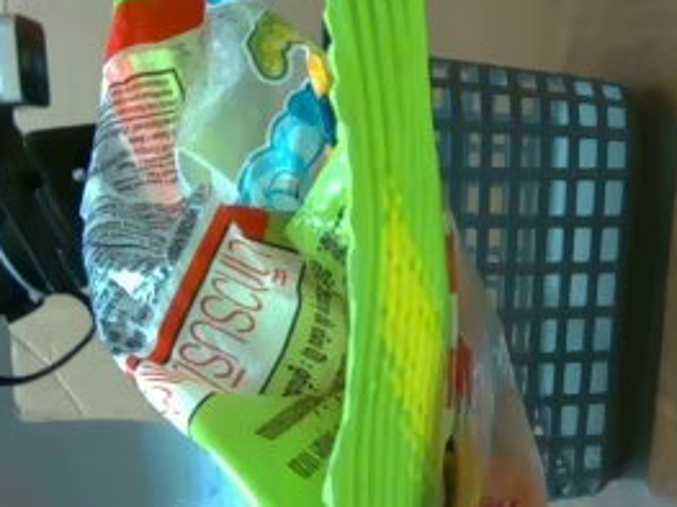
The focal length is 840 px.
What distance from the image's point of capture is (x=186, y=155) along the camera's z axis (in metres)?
0.113

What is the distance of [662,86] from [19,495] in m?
0.560

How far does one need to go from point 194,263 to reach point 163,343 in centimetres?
1.1

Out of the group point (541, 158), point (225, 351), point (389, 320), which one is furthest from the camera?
point (541, 158)

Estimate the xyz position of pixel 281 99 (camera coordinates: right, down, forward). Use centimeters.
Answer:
(-0.8, -2.1, 11.5)

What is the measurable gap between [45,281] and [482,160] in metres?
0.341

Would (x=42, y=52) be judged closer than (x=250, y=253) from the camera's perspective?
No

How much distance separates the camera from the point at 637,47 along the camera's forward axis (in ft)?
2.401

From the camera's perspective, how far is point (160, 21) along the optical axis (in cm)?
12.3

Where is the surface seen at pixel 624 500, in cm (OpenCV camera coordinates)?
(25.6, 22.1, 73.4)

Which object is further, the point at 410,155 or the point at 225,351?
the point at 225,351

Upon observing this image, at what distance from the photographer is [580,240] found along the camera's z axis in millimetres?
638

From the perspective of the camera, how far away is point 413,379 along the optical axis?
3.13 inches

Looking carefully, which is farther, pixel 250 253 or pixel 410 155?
pixel 250 253

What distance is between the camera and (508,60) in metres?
1.047

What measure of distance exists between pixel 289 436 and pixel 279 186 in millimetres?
32

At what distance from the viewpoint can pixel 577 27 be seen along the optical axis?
0.916 meters

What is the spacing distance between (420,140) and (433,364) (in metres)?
0.022

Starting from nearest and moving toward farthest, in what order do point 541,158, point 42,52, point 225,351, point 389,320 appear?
point 389,320, point 225,351, point 42,52, point 541,158

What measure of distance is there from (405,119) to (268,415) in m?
0.040

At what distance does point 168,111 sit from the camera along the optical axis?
0.116 m

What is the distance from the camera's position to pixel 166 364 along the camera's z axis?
0.342 feet

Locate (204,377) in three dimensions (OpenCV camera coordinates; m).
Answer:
(-0.016, 0.015, 0.103)
